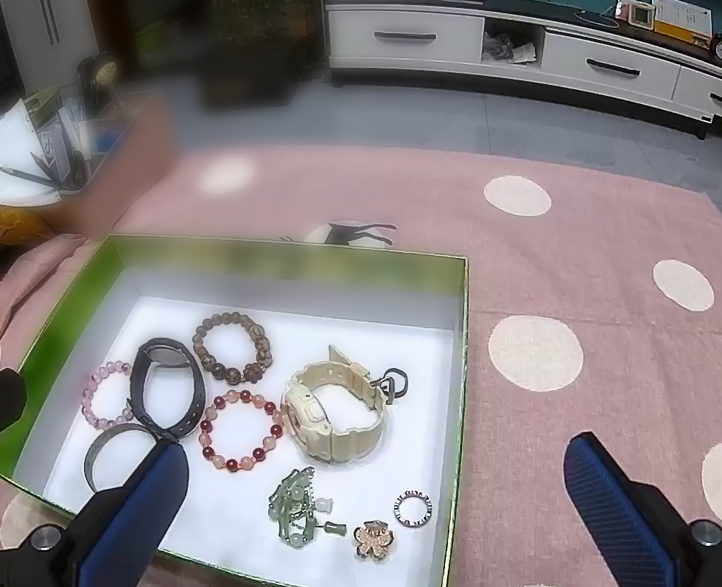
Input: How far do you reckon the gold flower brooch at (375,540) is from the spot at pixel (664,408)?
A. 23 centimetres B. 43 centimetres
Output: A
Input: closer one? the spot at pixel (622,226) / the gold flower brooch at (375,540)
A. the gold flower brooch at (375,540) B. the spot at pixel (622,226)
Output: A
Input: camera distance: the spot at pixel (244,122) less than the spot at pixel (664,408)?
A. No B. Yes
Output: A
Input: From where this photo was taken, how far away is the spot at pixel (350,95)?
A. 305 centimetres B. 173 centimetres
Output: B
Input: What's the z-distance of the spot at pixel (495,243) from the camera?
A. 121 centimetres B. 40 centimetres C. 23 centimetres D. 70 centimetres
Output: B
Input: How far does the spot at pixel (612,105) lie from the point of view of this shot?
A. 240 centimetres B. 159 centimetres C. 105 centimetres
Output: B
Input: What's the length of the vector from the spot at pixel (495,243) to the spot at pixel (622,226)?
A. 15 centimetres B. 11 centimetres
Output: A
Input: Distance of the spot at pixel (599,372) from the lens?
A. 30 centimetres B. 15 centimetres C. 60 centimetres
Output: A
